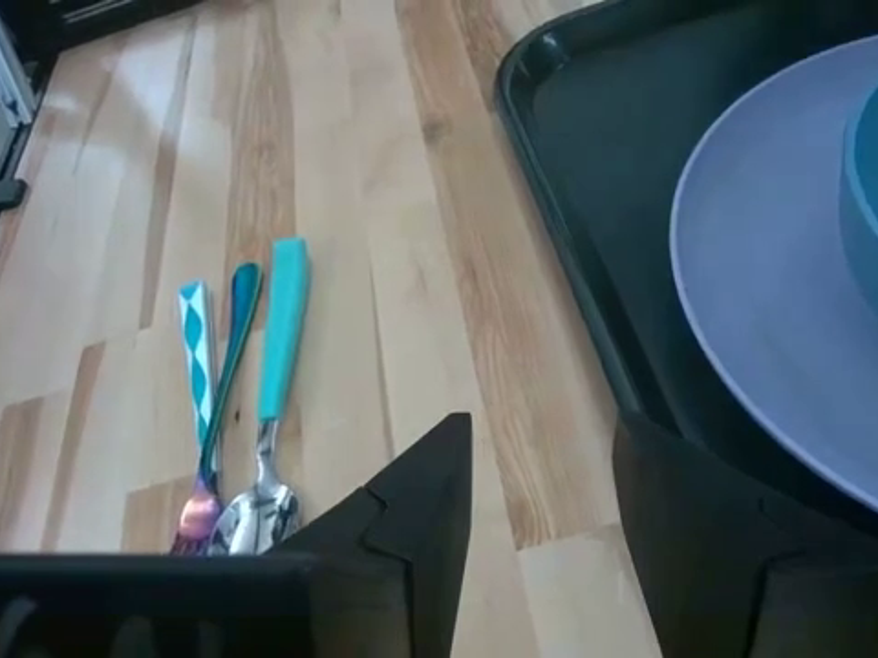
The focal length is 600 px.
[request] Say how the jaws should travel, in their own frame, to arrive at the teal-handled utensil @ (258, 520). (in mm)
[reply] Left by 109mm, down by 109mm, forward by 116mm
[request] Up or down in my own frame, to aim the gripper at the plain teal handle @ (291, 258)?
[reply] Down
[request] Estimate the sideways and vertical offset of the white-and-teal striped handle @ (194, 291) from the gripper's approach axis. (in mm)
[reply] Left by 176mm, down by 39mm
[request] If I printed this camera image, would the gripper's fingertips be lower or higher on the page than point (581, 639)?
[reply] Higher
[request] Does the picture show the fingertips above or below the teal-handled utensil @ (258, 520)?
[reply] Above
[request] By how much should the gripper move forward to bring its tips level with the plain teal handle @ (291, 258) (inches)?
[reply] 8.9in
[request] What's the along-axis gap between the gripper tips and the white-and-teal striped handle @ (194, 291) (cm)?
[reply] 22.7cm
